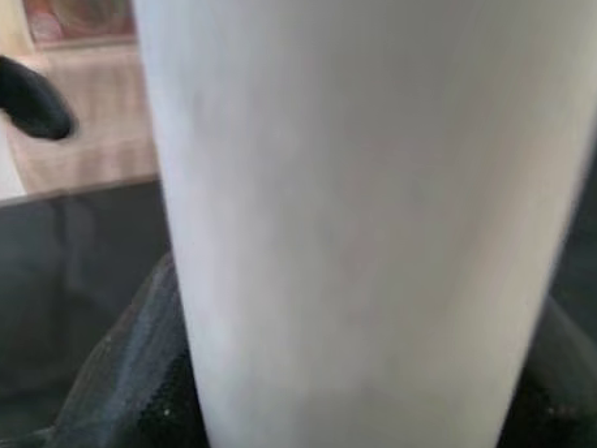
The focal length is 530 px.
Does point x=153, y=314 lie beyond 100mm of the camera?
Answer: no
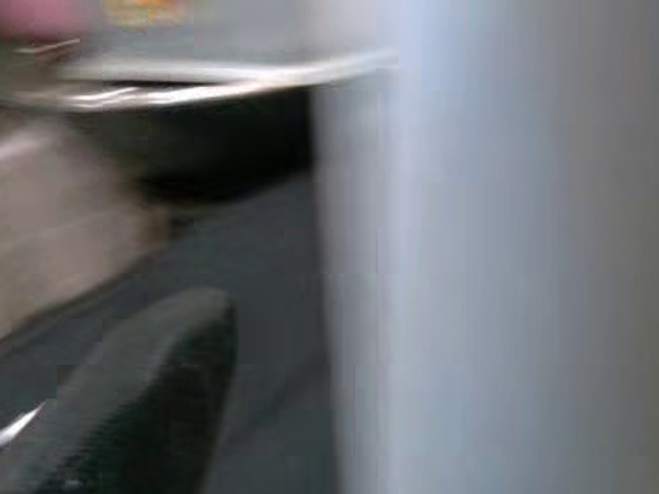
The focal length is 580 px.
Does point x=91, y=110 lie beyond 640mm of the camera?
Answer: no
